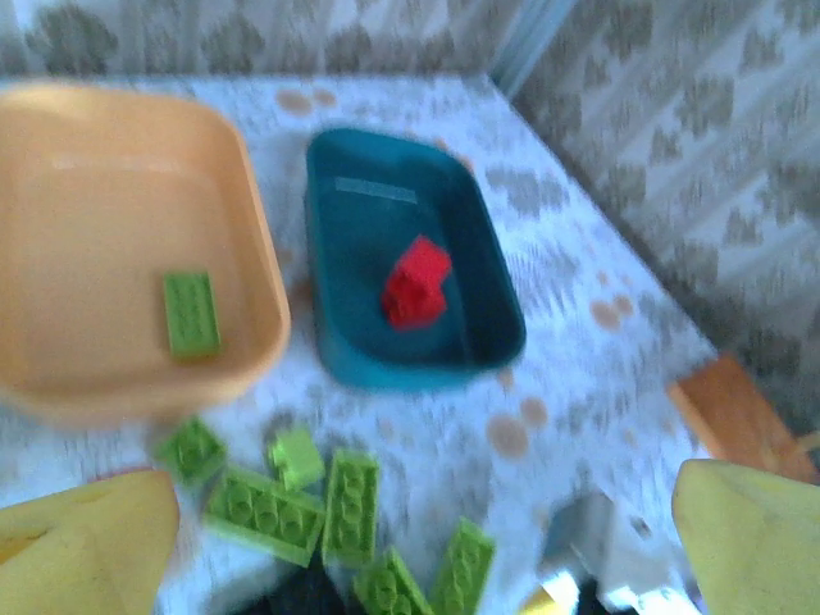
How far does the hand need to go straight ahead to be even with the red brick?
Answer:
11.1 in
